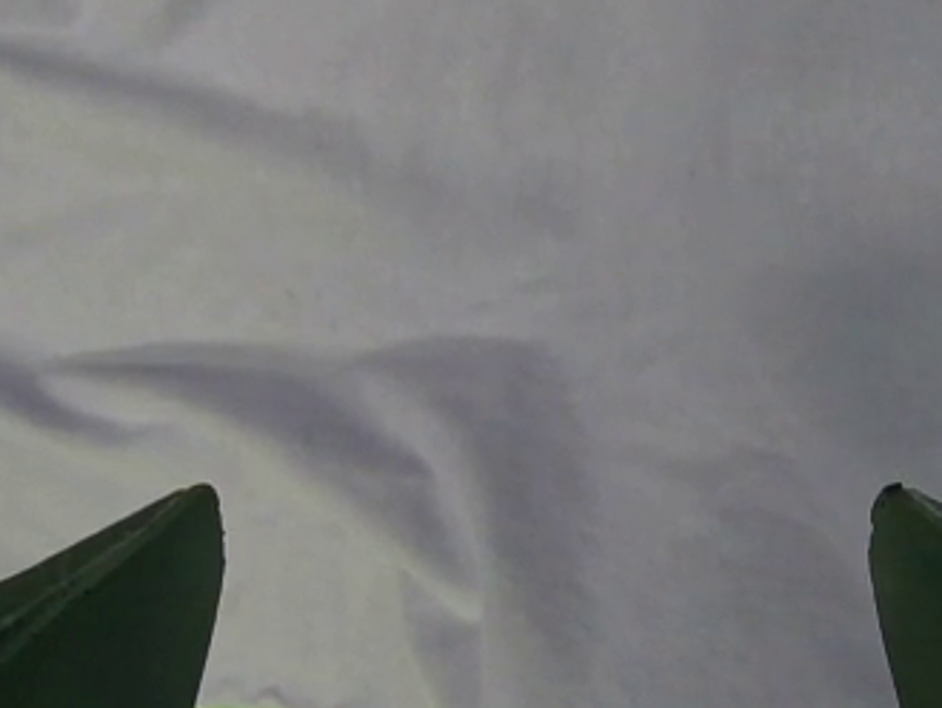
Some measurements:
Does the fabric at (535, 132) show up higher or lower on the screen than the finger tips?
Higher
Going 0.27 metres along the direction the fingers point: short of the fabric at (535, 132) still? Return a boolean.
False
